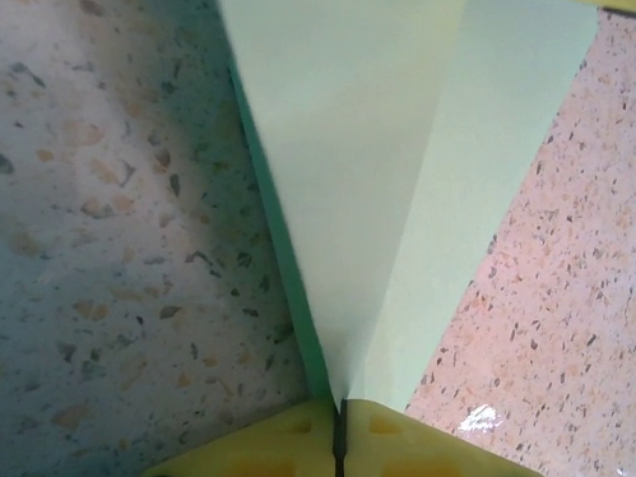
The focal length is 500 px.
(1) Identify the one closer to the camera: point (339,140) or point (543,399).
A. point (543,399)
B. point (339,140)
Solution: B. point (339,140)
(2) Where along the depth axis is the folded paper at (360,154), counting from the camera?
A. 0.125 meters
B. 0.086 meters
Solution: B. 0.086 meters
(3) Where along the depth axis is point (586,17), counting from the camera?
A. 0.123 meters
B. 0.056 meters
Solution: A. 0.123 meters
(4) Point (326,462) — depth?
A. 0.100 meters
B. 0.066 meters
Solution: B. 0.066 meters
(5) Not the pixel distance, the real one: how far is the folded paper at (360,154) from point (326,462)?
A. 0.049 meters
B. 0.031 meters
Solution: A. 0.049 meters
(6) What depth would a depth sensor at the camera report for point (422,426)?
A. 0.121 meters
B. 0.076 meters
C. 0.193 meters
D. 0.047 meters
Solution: B. 0.076 meters
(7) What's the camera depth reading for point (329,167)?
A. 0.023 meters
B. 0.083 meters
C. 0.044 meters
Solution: B. 0.083 meters
